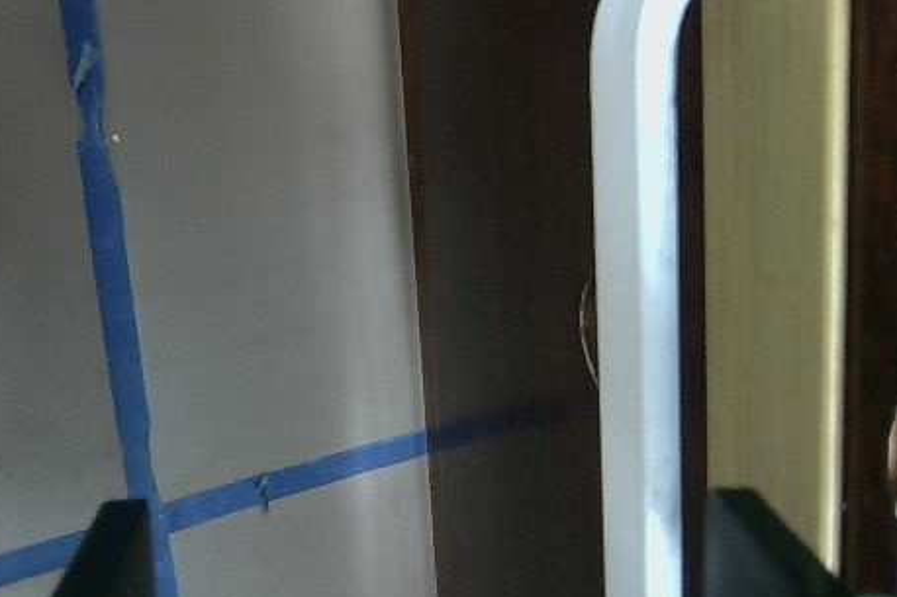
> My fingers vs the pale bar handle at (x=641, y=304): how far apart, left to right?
right: 35 mm
